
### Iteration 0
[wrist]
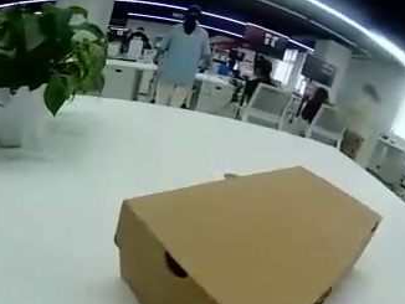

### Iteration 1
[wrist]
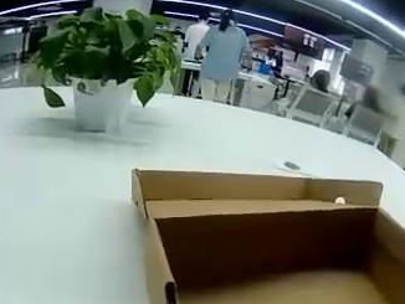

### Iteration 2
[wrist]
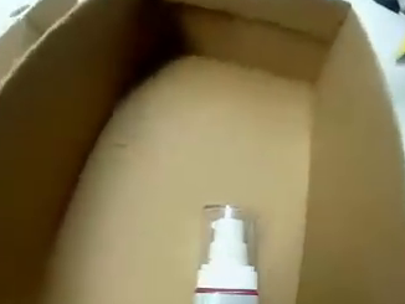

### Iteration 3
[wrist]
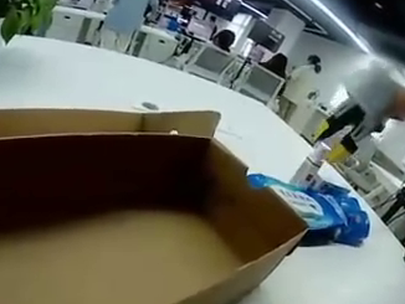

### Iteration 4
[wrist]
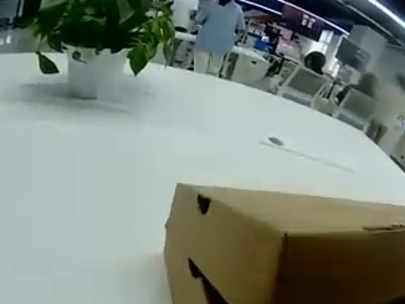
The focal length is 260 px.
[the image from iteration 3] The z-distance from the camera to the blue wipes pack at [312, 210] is 0.378 meters.
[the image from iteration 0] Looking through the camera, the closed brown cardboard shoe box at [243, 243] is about 0.184 meters away.
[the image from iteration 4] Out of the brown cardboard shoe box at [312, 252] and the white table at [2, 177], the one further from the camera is the white table.
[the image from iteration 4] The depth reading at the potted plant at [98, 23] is 0.449 meters.
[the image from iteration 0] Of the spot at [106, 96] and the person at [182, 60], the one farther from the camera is the spot at [106, 96].
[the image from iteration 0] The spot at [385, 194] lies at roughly 0.703 meters from the camera.
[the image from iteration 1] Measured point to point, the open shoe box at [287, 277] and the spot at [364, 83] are 3.648 meters apart.
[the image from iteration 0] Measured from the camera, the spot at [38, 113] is 0.451 meters away.
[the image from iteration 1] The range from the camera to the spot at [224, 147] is 0.625 meters.
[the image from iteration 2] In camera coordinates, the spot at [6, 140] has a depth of 0.092 meters.
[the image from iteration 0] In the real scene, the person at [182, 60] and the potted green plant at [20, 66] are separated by 2.351 meters, point to point.
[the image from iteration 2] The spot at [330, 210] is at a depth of 0.121 meters.
